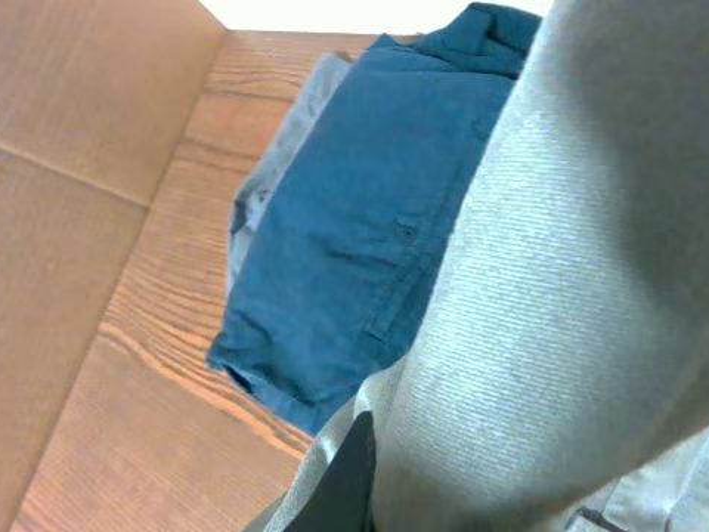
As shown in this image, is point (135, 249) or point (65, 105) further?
point (135, 249)

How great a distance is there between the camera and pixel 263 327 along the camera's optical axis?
34.3cm

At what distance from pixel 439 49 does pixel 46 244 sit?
38.1 centimetres

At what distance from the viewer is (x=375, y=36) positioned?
0.43 metres

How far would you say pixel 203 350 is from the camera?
0.43 m

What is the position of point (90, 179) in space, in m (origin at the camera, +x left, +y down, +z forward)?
(0.245, -0.081, 0.469)

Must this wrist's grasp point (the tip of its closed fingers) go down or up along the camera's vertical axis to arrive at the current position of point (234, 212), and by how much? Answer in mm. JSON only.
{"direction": "up", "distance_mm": 79}

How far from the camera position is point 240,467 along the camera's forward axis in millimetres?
381

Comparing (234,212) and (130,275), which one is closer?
(234,212)

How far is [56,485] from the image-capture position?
477 millimetres

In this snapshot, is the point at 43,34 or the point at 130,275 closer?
the point at 43,34

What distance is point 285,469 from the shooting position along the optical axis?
36.1 centimetres

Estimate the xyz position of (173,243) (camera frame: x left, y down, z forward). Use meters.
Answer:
(0.177, -0.023, 0.488)

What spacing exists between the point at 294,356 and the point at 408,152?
0.503 ft

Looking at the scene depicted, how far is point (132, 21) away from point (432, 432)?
1.683ft

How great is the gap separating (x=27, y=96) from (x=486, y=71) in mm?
370

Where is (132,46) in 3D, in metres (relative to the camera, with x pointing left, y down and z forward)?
(0.208, -0.207, 0.469)

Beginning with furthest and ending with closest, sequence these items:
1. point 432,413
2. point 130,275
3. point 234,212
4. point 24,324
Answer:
point 130,275 > point 24,324 > point 234,212 > point 432,413

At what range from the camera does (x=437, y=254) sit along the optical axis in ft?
0.95

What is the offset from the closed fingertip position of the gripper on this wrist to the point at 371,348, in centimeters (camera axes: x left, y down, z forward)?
(-0.3, 1.6, 19.5)

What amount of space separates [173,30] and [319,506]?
0.54 m

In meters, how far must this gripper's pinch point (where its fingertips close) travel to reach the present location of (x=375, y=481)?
0.02

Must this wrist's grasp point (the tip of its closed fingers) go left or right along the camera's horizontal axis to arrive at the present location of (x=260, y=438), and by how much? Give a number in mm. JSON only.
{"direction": "left", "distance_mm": 79}

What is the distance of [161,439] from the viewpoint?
42.8cm

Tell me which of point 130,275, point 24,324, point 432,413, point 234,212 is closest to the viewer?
point 432,413

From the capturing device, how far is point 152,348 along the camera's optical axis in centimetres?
46.4

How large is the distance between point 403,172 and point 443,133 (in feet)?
0.11
